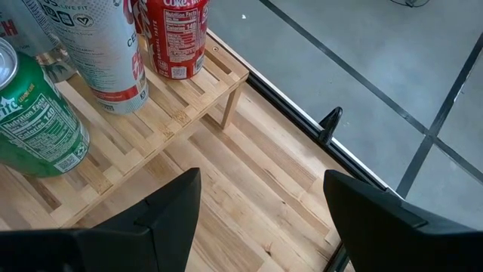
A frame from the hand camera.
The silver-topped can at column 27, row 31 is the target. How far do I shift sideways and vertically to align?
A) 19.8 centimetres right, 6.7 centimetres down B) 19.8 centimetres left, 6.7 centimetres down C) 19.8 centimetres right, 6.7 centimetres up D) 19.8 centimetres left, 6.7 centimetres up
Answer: D)
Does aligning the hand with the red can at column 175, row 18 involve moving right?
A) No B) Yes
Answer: A)
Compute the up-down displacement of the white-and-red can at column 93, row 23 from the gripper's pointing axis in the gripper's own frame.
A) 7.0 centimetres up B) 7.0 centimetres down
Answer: A)
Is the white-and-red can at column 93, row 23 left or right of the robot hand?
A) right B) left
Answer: B)
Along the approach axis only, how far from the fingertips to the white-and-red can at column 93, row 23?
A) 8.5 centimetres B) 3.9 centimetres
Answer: A)
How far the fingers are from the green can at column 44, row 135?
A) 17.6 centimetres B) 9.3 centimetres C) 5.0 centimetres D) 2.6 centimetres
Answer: A)
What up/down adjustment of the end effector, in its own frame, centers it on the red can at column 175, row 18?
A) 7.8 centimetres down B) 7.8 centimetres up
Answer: B)
